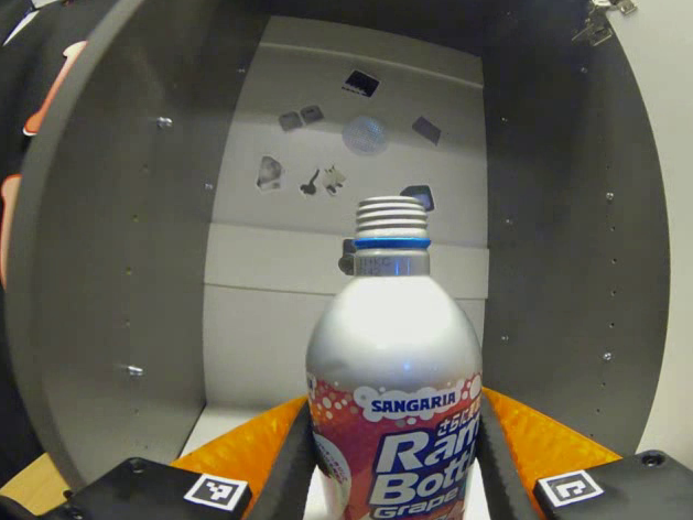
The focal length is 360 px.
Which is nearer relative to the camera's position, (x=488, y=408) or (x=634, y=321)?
(x=488, y=408)

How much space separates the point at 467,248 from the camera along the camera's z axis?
0.432 m

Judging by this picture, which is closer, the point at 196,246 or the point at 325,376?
the point at 325,376

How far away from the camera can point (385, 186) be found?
0.428 metres

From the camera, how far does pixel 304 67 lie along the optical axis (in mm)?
427

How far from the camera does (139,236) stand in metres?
0.192

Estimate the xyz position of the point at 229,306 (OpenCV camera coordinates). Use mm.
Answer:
(-134, 61, 384)

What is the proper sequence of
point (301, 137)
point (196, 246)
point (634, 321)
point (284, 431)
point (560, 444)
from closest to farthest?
1. point (560, 444)
2. point (284, 431)
3. point (634, 321)
4. point (196, 246)
5. point (301, 137)

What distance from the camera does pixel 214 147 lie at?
0.347 meters

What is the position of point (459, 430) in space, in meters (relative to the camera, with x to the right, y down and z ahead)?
(0.034, 0.062, 0.095)

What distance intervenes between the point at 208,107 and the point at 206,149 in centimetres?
4.9

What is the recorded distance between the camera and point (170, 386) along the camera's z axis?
250 millimetres

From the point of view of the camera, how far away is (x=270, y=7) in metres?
0.393

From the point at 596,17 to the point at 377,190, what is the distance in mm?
356

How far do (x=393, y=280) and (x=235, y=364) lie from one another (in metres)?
0.339

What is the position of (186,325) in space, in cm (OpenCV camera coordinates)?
(-15.5, 7.3, 31.2)

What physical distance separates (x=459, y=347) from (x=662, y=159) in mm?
246

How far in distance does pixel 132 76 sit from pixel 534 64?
435mm

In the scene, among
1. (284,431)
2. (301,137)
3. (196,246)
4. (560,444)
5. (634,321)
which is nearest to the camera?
(560,444)

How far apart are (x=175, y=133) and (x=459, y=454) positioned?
0.884 feet

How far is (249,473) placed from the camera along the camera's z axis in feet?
0.274

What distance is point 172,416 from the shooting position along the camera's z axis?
243 millimetres

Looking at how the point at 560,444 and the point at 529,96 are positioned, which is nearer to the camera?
the point at 560,444
